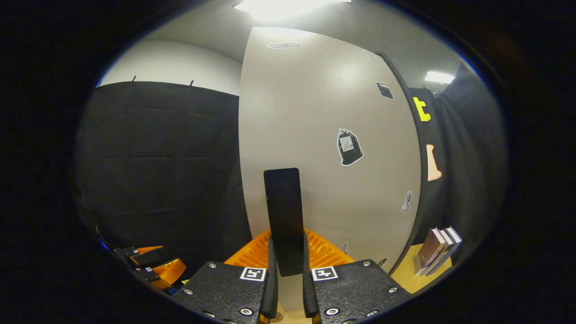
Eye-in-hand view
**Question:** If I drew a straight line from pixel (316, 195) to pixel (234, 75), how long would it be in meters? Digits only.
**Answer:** 2.256

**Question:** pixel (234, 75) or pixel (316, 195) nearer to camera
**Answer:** pixel (316, 195)

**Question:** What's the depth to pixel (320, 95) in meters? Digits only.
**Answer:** 0.177

